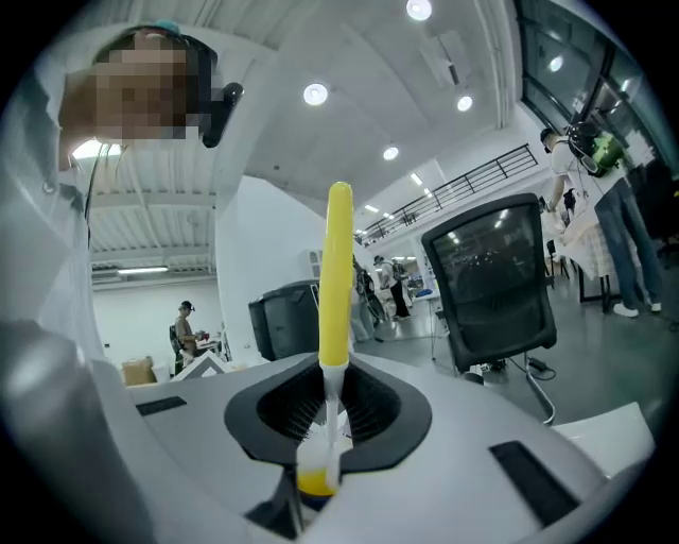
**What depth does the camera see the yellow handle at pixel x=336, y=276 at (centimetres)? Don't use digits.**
eight centimetres

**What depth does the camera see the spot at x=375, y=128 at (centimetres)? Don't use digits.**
three hundred sixty-five centimetres

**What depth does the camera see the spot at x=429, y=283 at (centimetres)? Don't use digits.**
four hundred seventy-seven centimetres

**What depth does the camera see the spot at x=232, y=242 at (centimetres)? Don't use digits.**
one hundred fifty-four centimetres

